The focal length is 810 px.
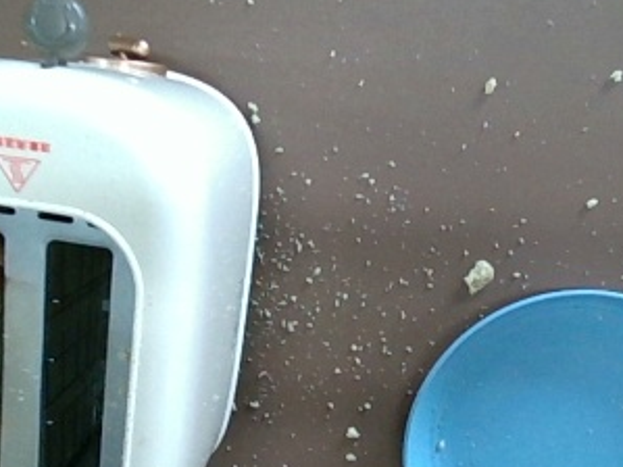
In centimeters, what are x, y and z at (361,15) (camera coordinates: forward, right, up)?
(44.2, 2.7, 11.3)

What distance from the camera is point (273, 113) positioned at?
45.3cm

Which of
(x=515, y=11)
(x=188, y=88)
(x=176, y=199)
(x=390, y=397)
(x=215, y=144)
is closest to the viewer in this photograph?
(x=176, y=199)

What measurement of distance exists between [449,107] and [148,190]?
205 millimetres

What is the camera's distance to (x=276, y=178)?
45.9 cm

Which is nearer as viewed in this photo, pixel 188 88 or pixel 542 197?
pixel 188 88

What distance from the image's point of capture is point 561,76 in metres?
0.440

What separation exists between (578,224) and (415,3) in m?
0.150

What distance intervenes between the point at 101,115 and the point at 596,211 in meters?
0.281

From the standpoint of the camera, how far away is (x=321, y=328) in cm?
47.1

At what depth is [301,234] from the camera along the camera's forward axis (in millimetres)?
463

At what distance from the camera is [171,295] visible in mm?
310

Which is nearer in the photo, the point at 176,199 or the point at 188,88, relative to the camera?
the point at 176,199

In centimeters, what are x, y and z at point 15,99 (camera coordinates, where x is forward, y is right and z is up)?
(29.8, -10.4, 4.6)

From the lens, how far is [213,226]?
33.4 centimetres

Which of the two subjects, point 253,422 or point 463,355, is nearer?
point 463,355

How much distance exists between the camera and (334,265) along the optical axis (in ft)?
1.525

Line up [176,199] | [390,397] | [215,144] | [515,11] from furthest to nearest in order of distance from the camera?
[390,397]
[515,11]
[215,144]
[176,199]

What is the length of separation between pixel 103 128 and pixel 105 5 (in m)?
0.175

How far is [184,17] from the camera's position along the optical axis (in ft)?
1.469

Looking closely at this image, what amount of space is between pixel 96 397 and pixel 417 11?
259mm

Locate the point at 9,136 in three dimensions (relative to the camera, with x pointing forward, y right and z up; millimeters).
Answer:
(299, -107, 33)

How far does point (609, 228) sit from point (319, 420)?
20.3 centimetres
